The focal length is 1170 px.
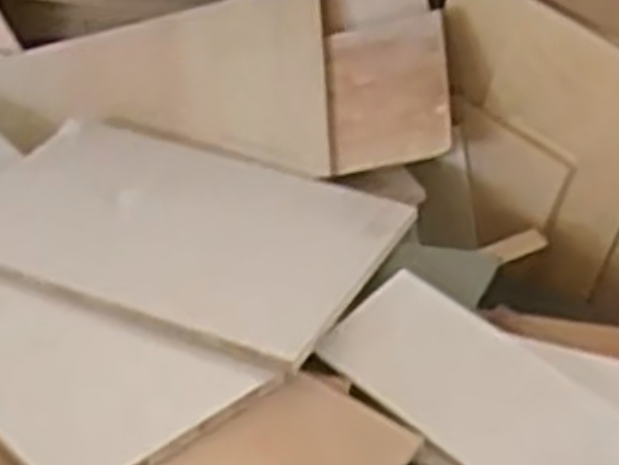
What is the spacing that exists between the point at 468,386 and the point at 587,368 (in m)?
0.12

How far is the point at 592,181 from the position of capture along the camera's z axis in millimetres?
1437

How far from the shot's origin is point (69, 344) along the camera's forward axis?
4.183 feet

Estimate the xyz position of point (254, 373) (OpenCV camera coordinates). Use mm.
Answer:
(-57, 148, 1241)

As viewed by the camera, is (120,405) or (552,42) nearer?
(120,405)

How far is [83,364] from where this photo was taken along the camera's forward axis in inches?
49.28

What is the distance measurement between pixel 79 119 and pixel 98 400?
532 millimetres

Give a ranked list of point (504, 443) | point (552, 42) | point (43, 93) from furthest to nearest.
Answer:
point (43, 93), point (552, 42), point (504, 443)

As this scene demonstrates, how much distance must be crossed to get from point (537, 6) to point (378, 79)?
229mm

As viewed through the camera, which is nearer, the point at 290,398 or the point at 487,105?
the point at 290,398

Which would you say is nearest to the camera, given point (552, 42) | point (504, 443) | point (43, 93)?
point (504, 443)

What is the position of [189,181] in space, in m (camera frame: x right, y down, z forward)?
(-0.145, -0.063, 1.435)

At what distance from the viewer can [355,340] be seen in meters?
1.29

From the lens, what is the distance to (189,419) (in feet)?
3.92

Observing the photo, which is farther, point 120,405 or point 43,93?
point 43,93

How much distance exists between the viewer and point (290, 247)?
141.5 centimetres

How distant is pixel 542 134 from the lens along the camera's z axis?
147.5cm

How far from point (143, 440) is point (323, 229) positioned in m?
0.37

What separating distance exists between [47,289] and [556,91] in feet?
2.17

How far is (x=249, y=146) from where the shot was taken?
1.58 m

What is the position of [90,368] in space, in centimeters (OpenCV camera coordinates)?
(-22.9, 14.2, 124.7)

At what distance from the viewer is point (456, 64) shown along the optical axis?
1.54 m

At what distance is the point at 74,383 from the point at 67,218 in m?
0.27
